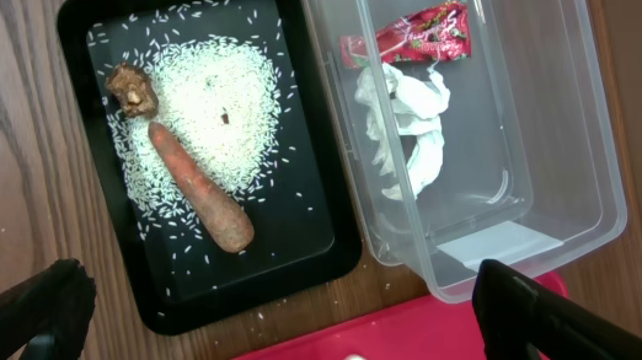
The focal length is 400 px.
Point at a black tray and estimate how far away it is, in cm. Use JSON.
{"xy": [305, 247], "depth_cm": 37.2}
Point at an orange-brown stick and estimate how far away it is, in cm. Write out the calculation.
Pixel: (221, 214)
Endpoints: (155, 122), (244, 247)
Size in the image = sqrt((244 - 155)^2 + (247 - 122)^2) = 153 px
Physical size ≈ 12.6 cm
Distance = focal length * physical size / size in the image = 400 * 12.6 / 153 = 32.9 cm
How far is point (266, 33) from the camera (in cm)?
36.5
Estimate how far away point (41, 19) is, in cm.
32.7
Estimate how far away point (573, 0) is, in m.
0.322
